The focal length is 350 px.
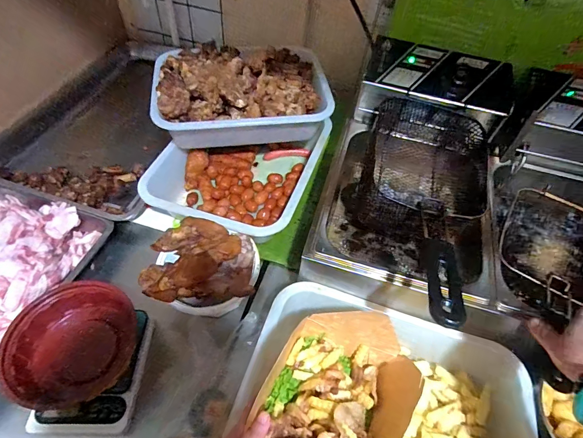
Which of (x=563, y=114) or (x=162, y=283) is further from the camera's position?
(x=563, y=114)

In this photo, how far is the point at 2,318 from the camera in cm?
54.8

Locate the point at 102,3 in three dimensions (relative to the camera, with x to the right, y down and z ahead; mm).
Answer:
(-483, -553, 902)

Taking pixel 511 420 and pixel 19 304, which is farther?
pixel 19 304

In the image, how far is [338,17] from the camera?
89.3 cm

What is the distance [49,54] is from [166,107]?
453mm

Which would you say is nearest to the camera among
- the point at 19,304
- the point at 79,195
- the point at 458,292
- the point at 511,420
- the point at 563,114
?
the point at 458,292

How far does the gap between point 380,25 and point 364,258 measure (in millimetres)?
534

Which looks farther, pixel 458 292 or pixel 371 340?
pixel 371 340

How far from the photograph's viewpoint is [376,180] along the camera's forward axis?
68.9cm

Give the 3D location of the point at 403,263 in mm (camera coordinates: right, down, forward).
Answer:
(195, 77, 614)

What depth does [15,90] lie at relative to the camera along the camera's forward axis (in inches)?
31.60

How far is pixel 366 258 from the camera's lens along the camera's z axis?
0.62 metres

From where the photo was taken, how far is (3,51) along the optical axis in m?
0.74

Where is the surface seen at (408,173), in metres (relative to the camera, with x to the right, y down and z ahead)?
(0.227, -0.089, 0.685)

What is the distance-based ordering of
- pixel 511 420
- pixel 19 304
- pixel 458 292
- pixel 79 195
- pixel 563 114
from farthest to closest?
pixel 79 195, pixel 563 114, pixel 19 304, pixel 511 420, pixel 458 292

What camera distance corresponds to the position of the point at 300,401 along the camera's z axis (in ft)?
1.49

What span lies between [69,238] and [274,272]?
0.40 metres

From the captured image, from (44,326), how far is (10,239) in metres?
0.19

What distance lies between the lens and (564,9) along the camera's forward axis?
2.207 ft

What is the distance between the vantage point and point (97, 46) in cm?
94.6

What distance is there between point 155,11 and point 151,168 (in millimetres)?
559

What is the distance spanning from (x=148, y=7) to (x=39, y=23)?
0.897ft
